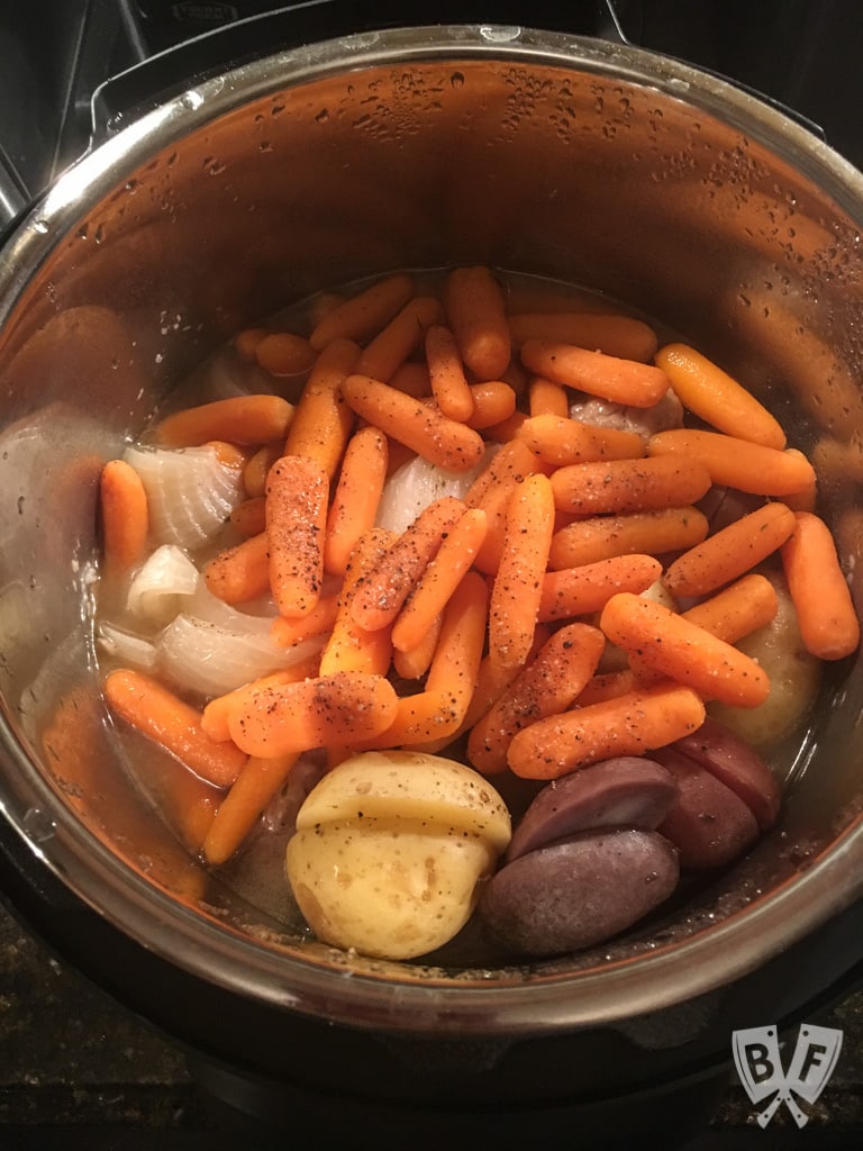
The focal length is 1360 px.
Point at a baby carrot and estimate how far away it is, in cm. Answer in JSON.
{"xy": [520, 572], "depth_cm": 39.6}
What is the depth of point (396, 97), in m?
0.43
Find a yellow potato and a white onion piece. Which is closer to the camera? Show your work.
Yellow potato: at (393, 851), depth ≈ 35.7 cm
White onion piece: at (223, 655), depth ≈ 40.8 cm
Comparison: 35.7 < 40.8
Closer: yellow potato
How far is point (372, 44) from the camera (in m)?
0.41
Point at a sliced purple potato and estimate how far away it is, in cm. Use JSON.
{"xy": [597, 804], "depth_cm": 35.5}
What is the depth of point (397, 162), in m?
0.46
